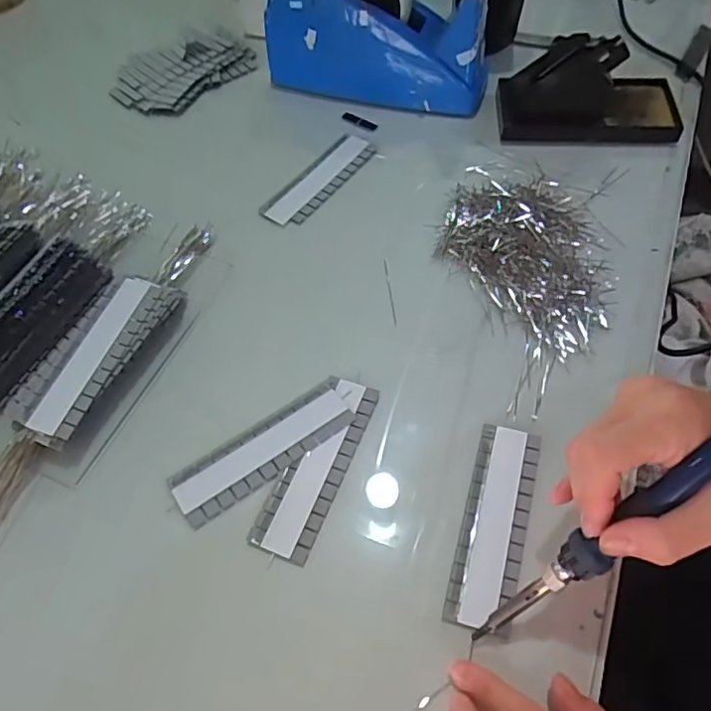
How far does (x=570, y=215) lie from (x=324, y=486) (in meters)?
0.308

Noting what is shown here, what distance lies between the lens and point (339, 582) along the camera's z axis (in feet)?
1.159

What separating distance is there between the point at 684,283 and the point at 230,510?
0.850m

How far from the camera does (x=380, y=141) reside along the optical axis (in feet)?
1.831

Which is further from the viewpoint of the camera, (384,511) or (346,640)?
(384,511)

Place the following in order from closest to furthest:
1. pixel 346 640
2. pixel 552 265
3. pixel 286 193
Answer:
pixel 346 640
pixel 552 265
pixel 286 193

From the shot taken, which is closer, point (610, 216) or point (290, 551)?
point (290, 551)

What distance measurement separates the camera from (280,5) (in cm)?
53.0

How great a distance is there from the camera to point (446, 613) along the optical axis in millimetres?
342

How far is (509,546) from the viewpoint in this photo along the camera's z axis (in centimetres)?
36.0

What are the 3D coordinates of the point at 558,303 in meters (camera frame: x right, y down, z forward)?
(0.155, -0.040, 0.450)

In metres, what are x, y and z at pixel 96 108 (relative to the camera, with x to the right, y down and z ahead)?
(-0.261, -0.249, 0.592)

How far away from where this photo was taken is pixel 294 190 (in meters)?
0.524

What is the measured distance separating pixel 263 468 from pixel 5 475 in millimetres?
168

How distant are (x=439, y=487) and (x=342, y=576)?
8.4 centimetres

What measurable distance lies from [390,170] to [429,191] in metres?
0.045

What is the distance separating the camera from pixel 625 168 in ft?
1.746

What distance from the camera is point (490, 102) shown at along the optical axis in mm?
583

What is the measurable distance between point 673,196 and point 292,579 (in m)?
0.439

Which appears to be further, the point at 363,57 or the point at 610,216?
the point at 363,57

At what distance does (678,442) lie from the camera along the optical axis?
0.882 feet

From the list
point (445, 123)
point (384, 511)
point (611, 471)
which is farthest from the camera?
point (445, 123)

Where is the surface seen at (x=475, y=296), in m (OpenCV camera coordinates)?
(0.093, -0.046, 0.459)
